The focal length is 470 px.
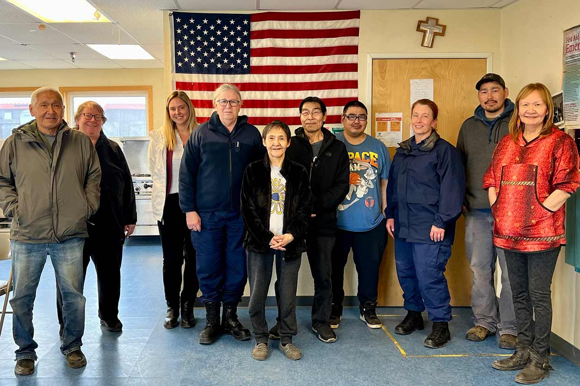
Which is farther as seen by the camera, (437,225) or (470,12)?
(470,12)

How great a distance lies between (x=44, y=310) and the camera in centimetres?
412

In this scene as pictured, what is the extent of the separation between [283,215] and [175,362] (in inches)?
47.0

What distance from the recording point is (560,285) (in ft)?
10.7

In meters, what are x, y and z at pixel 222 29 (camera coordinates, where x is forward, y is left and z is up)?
(4.18, 0.60, 1.45)

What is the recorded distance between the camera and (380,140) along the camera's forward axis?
422 centimetres

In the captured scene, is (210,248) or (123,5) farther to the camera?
(123,5)

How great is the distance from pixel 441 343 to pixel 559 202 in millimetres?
1267

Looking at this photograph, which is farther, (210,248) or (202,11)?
(202,11)

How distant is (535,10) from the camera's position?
3.63 m

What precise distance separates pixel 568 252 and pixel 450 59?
1.95m

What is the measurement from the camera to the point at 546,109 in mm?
2764

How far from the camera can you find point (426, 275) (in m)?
3.35

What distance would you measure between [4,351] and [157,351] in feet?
3.43

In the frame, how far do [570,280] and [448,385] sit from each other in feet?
3.82

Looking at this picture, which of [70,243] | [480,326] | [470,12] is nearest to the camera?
[70,243]

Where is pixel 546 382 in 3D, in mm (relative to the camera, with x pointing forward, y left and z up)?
(2809, -1528, -1131)

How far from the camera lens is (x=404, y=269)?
11.7 ft

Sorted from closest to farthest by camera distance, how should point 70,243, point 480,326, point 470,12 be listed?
1. point 70,243
2. point 480,326
3. point 470,12

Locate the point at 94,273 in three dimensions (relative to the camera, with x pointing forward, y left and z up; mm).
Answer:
(5605, 2330, -960)

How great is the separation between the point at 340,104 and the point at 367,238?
4.26 feet

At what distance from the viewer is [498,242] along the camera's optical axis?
2.94m

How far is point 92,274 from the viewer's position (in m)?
5.57
